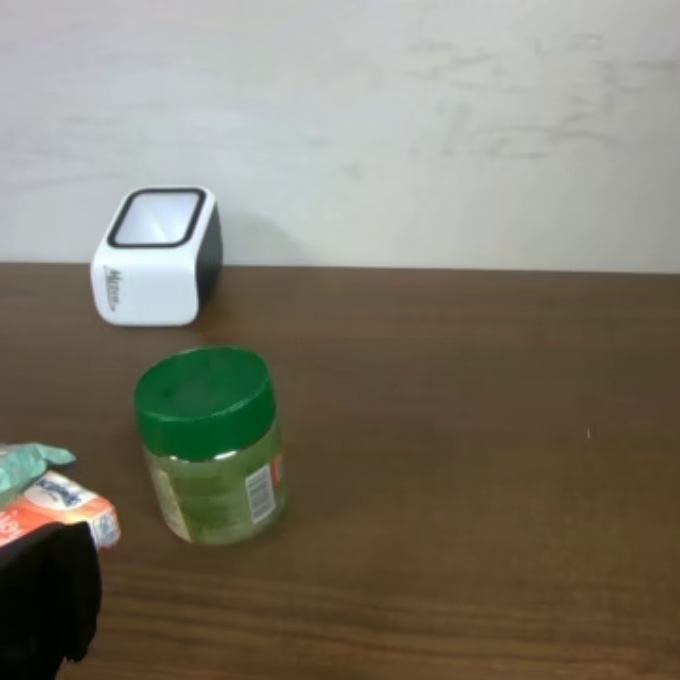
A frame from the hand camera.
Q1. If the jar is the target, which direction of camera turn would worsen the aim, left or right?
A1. right

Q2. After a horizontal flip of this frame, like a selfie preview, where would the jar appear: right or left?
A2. right

